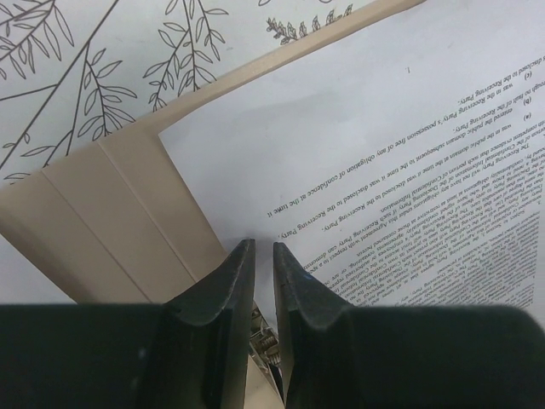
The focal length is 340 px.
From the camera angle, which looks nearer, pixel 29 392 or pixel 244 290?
pixel 29 392

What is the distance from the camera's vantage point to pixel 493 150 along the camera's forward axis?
0.562 ft

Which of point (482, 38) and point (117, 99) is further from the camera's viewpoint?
point (482, 38)

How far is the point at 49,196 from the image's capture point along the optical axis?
116 millimetres

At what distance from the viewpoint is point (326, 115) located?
13.8 centimetres

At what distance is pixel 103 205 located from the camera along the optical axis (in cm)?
12.3

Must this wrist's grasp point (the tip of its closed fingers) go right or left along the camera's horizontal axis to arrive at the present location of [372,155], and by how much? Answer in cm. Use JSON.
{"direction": "right", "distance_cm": 5.0}

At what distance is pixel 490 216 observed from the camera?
0.631 feet

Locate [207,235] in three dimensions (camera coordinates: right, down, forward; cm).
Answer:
(-2.5, 1.2, 14.1)

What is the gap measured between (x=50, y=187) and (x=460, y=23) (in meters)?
0.175

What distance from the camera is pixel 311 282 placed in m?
0.095

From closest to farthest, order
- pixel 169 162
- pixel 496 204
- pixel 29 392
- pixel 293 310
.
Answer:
pixel 29 392
pixel 293 310
pixel 169 162
pixel 496 204

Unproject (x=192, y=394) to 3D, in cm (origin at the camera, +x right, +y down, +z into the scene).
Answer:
(-1.1, 2.7, 4.8)

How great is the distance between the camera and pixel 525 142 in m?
0.175

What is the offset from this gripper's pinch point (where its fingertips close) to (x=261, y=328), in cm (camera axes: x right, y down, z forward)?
(-0.1, 4.5, 2.6)

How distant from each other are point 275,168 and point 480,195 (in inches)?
4.80

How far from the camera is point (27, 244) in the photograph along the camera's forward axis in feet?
0.394

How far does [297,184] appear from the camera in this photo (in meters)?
0.147

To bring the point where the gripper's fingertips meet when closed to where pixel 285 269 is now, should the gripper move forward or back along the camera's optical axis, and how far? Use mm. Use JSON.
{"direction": "back", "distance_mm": 44}

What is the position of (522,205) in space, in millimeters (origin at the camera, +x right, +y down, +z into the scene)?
(152, -1, 195)

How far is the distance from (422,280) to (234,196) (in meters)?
0.131

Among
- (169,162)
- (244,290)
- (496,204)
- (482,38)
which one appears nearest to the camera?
(244,290)

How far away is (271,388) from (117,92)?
17.8 cm

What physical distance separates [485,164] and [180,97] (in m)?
0.157

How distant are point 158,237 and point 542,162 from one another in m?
0.206

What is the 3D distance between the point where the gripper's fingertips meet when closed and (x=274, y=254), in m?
0.013

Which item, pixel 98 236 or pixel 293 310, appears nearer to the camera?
pixel 293 310
